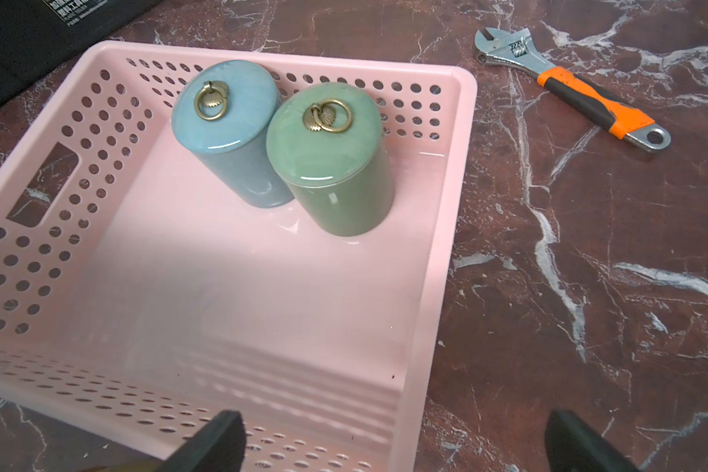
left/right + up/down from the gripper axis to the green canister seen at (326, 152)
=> You'd move 0.043 m left and 0.046 m up.
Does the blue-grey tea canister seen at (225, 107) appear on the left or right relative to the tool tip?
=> Left, as far as I can tell.
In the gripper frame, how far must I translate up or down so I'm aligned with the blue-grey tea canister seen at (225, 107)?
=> Move the gripper 0.068 m up.
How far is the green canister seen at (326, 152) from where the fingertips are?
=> Approximately 0.154 m.
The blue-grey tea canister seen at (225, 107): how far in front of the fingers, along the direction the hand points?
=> Roughly 0.170 m.
